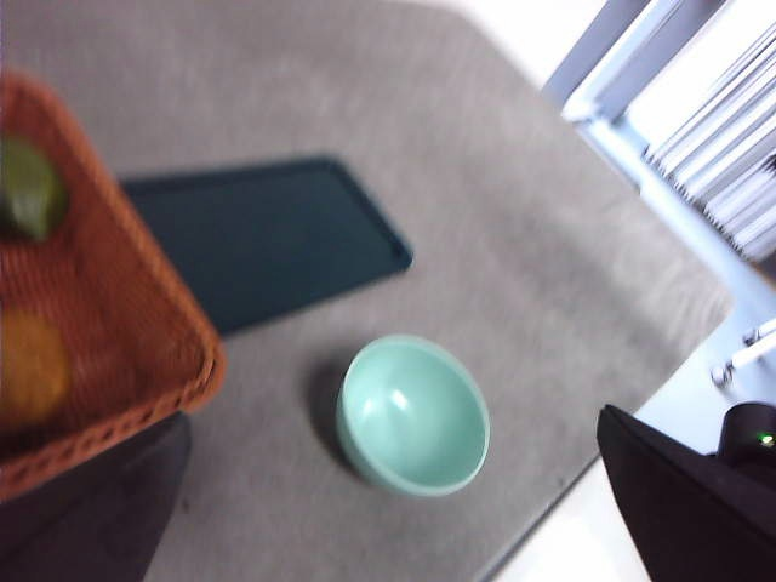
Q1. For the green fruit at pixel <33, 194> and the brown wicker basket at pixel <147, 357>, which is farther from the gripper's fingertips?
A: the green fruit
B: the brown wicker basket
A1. A: the green fruit

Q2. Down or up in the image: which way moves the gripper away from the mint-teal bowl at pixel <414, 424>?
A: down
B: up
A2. B: up

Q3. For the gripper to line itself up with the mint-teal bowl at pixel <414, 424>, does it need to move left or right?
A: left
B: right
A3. B: right

